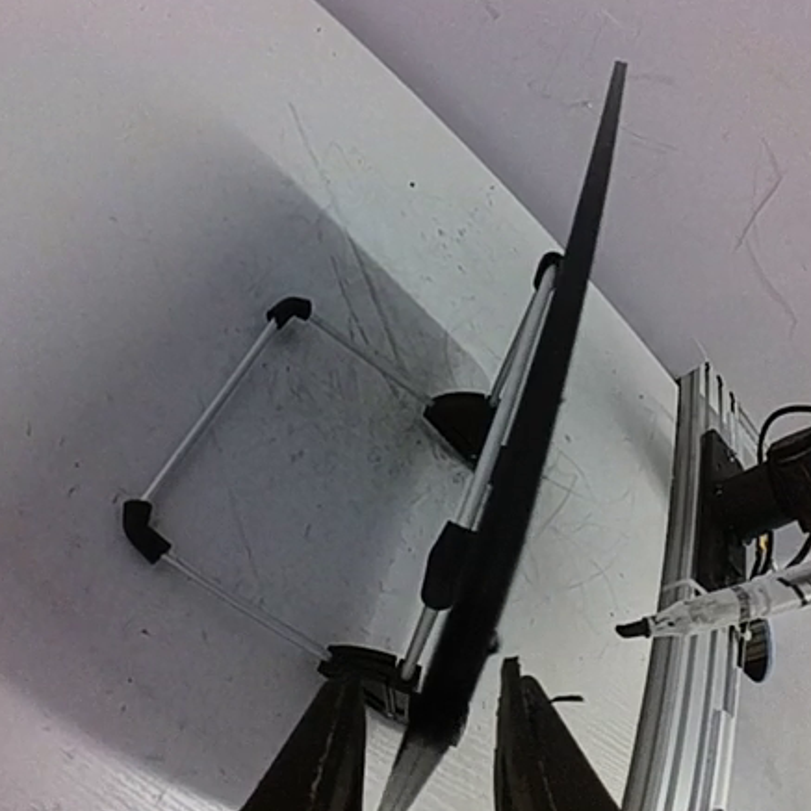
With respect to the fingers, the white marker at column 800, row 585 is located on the right.
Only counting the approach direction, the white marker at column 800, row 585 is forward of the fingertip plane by 2.8 cm.
